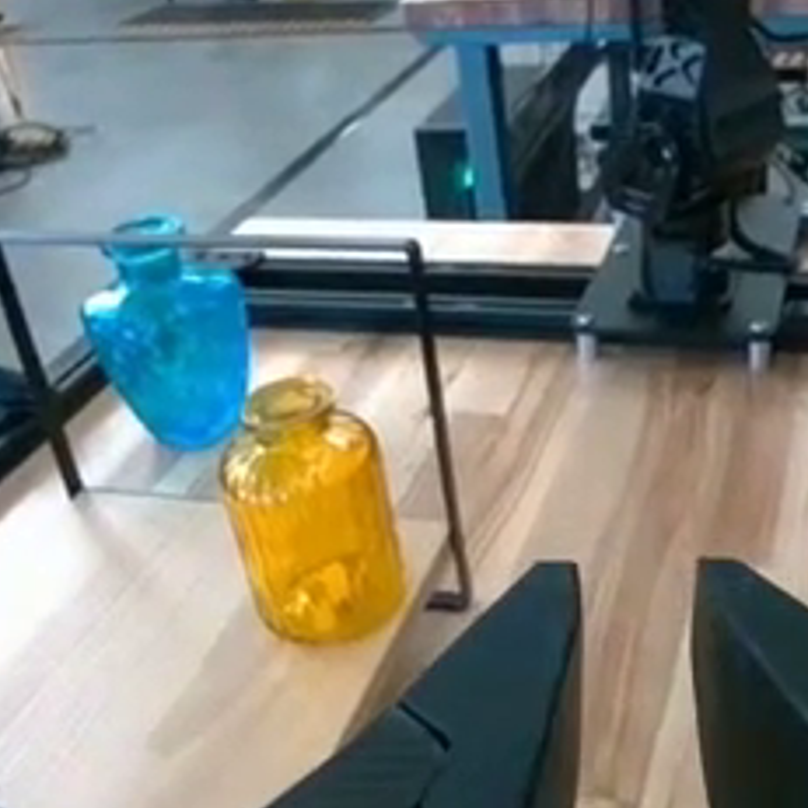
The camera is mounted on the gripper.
camera-to-yellow vase seen at (302, 463) distance - 0.420m
the yellow vase seen at (302, 463)_width - 0.059m
the blue vase seen at (169, 323) width (real) - 0.086m
the yellow vase seen at (302, 463) length - 0.105m
